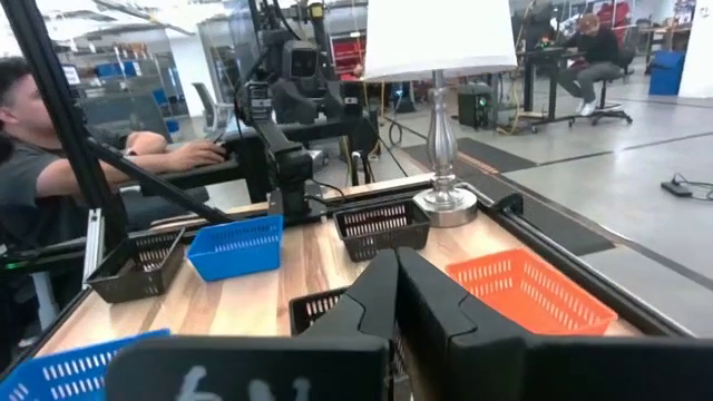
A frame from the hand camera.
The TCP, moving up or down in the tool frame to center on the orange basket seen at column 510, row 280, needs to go 9 in down.
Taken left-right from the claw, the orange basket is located 8 in to the right.
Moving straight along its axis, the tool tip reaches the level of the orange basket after 13 in.
